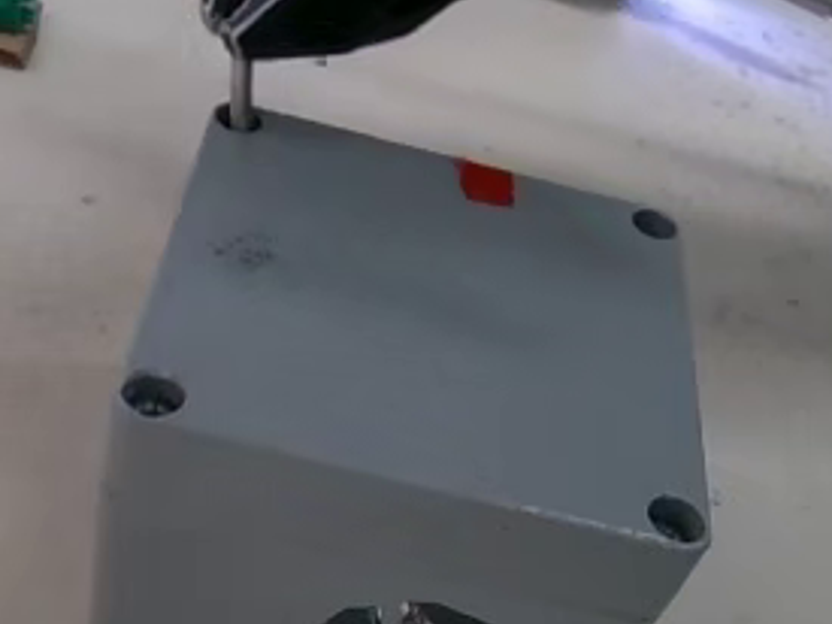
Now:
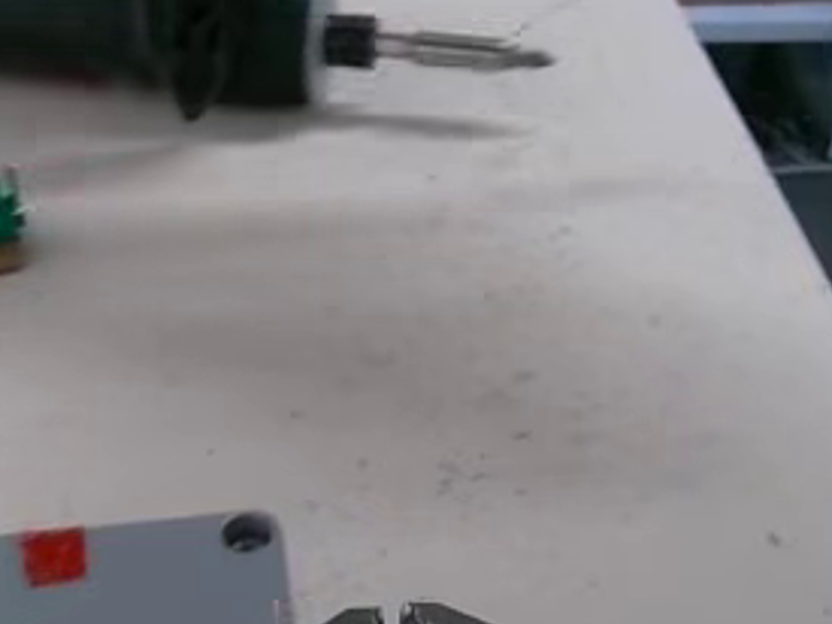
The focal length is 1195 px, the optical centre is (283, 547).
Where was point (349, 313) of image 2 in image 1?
[655, 151]
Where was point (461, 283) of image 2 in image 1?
[759, 162]
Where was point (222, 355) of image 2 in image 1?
[536, 145]
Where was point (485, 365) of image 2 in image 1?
[770, 234]
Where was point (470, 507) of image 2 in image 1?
[738, 340]
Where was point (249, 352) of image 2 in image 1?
[561, 151]
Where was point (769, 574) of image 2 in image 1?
out of view
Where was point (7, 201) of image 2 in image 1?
out of view
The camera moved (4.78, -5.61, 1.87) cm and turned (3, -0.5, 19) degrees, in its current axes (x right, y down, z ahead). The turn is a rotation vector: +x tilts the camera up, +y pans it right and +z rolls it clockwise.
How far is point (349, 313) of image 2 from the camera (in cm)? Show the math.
Match in image 1: (655, 151)
Lens distortion: small
Without the rotation = (655, 151) rotated by (-3, 0.5, -19) degrees = (523, 119)
Shift in y = 119 - 313 = -194 px
Pixels from centre = 119 - 547 = -428 px
Depth = (focal length * move down - pixels from centre * move ahead) / shift = (1195 * (-5.61) - (-428) * 1.87) / (-194) = (-6703.95 - (-800.36)) / (-194) = -5903.59 / (-194) = 30.4 cm
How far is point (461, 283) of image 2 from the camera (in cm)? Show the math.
Match in image 1: (759, 162)
Lens distortion: small
Without the rotation = (759, 162) rotated by (-3, 0.5, -19) degrees = (623, 95)
Shift in y = 95 - 283 = -188 px
Pixels from centre = 95 - 547 = -452 px
Depth = (focal length * move down - pixels from centre * move ahead) / shift = (1195 * (-5.61) - (-452) * 1.87) / (-188) = (-6703.95 - (-845.24)) / (-188) = -5858.71 / (-188) = 31.2 cm
